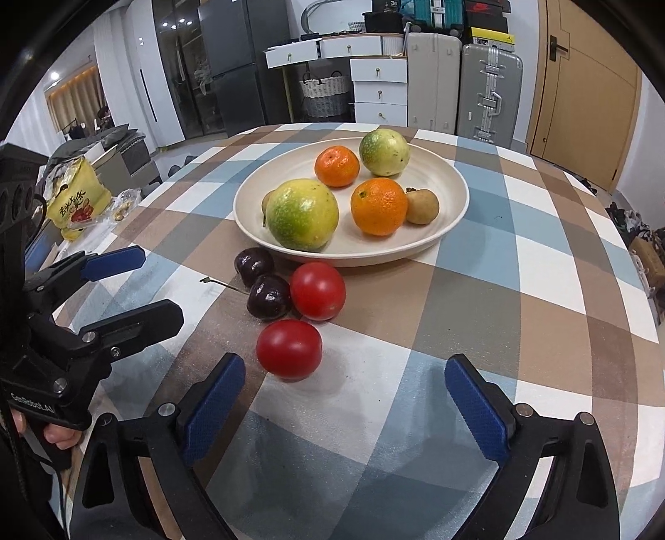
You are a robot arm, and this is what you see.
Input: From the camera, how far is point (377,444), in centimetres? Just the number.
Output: 10.2
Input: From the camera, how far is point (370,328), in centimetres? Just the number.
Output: 14.2
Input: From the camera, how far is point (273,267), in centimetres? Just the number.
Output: 16.3
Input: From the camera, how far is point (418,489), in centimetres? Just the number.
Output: 8.5
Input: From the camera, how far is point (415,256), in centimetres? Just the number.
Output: 17.3
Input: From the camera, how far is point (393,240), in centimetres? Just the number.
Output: 18.3
